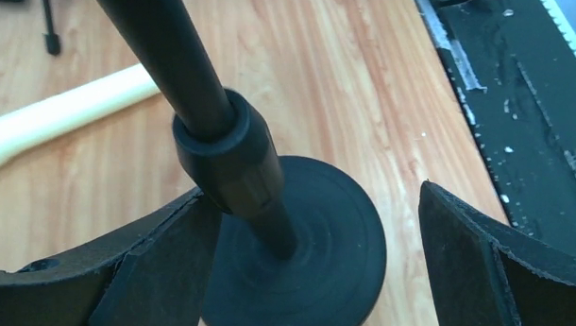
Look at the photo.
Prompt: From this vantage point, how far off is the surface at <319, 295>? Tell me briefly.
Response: Approximately 207 millimetres.

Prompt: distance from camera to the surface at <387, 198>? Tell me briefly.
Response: The depth is 329 millimetres.

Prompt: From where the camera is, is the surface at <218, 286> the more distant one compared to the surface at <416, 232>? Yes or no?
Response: No.

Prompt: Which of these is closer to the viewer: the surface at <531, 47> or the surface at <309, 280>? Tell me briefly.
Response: The surface at <309, 280> is the nearer one.

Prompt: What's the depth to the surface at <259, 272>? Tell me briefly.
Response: Somewhere near 214 millimetres.

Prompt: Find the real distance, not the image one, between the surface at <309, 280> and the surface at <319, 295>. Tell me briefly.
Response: My estimate is 9 millimetres.

